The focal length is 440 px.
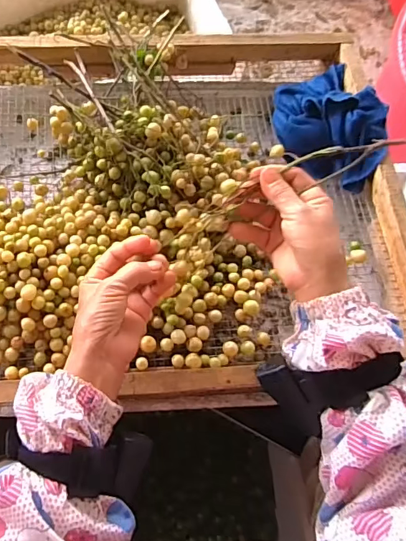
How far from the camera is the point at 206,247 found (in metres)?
0.511

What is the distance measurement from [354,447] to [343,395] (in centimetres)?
5.4

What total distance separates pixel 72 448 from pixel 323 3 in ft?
4.103

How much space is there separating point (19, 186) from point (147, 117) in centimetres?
17.6

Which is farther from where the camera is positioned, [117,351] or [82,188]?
[82,188]

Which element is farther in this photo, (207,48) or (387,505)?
(207,48)

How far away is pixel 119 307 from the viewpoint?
369 mm

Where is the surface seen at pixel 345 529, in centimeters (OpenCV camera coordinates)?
(9.9, 19.0, 35.6)

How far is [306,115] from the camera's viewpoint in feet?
1.903

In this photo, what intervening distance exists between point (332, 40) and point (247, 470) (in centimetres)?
64.5

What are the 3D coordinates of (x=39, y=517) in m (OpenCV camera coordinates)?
(-0.114, 0.169, 0.292)

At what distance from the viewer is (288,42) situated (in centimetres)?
63.0

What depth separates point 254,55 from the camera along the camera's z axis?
0.629 metres

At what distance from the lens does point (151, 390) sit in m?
0.431

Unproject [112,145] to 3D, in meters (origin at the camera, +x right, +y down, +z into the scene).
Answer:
(-0.107, -0.144, 0.491)

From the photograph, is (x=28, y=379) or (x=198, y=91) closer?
(x=28, y=379)

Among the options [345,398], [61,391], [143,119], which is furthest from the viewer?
[143,119]

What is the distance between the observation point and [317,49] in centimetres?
64.4

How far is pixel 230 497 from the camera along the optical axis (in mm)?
710

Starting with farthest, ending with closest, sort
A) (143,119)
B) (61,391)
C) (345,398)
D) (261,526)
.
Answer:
(261,526) → (143,119) → (345,398) → (61,391)

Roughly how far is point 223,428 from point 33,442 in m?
0.446

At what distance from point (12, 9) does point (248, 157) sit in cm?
57.7

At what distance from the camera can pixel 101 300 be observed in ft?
1.202
